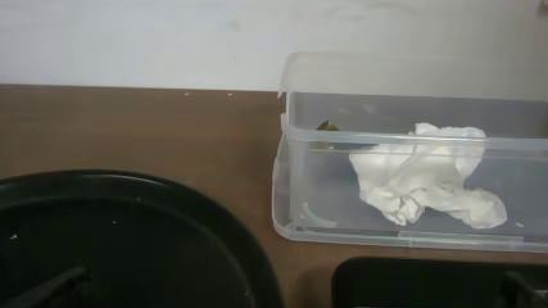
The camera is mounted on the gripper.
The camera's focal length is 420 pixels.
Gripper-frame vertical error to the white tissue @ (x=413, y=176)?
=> 96 millimeters down
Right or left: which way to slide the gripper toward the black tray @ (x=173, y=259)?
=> Left
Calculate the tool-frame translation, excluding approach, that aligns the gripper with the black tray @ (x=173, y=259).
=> 94 millimeters left, 149 millimeters down
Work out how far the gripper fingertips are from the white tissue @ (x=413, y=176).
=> 260 millimeters
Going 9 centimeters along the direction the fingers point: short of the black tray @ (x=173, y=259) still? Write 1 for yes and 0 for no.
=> 1
